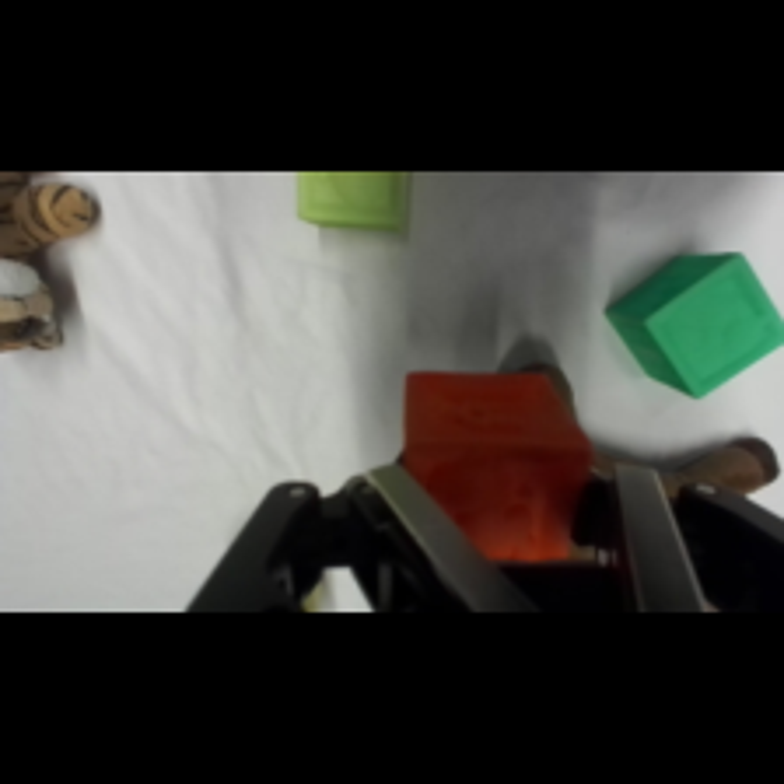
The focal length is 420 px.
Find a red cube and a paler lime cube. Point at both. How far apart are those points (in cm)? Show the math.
Red cube: at (495, 460), depth ≈ 12.1 cm
Paler lime cube: at (355, 197), depth ≈ 21.1 cm
Gap across the image ≈ 12.7 cm
Depth gap = 21.1 − 12.1 = 9.0 cm
Distance = √(gap across the image² + depth gap²) = √(12.7² + 9.0²) = 15.6 cm
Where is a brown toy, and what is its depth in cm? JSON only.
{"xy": [57, 211], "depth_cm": 24.4}
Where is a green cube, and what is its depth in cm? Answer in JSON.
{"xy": [698, 323], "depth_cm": 21.9}
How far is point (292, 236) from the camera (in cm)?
26.5
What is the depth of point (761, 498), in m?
0.30
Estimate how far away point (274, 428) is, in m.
0.30
